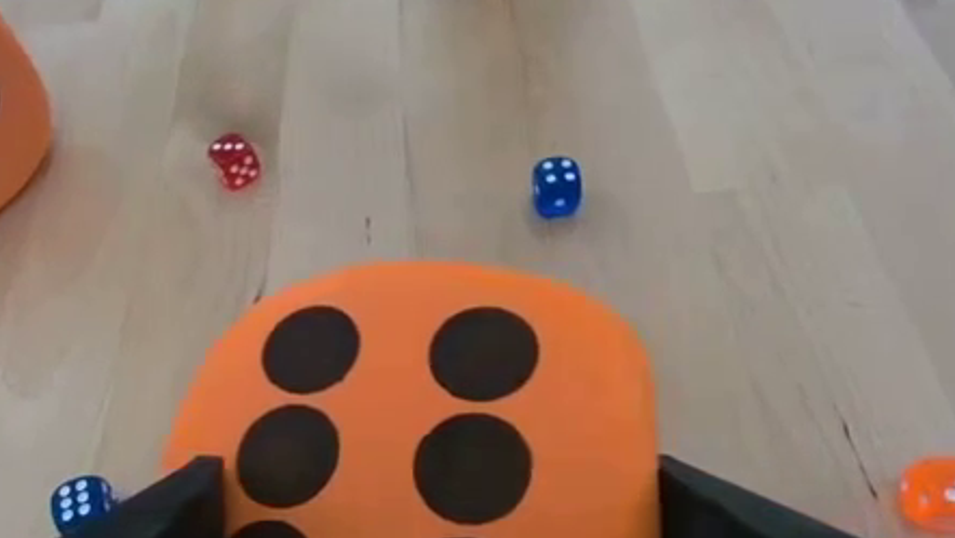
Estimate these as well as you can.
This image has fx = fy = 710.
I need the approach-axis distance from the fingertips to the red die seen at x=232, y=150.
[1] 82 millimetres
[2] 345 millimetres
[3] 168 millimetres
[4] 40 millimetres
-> 3
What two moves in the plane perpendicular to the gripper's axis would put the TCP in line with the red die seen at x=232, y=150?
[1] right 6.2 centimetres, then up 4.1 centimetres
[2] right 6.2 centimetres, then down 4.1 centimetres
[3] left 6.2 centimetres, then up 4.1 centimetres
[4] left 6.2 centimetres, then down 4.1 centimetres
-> 3
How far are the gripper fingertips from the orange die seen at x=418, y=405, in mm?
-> 15 millimetres
